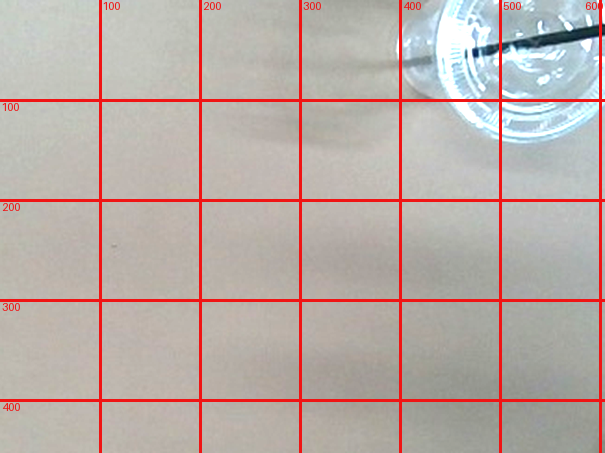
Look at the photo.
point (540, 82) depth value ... 39 centimetres
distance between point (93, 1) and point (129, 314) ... 22 centimetres
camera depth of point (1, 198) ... 49 centimetres
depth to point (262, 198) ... 52 centimetres
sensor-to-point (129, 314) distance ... 52 centimetres
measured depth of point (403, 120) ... 52 centimetres
